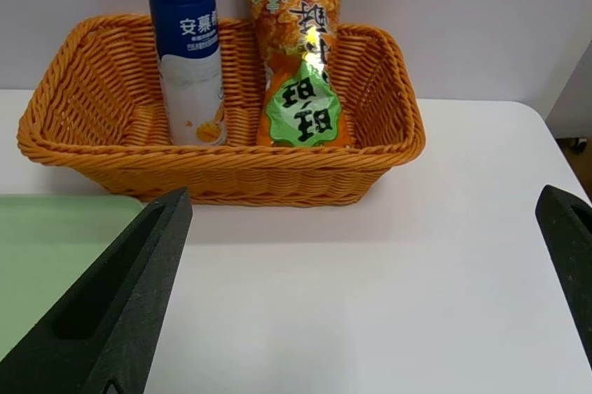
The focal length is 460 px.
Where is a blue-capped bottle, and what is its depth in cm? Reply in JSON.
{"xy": [183, 8], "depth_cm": 30.9}
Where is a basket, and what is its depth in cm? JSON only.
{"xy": [93, 120], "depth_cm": 39.5}
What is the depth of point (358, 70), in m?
0.454
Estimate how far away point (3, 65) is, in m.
0.460
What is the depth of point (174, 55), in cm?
33.2
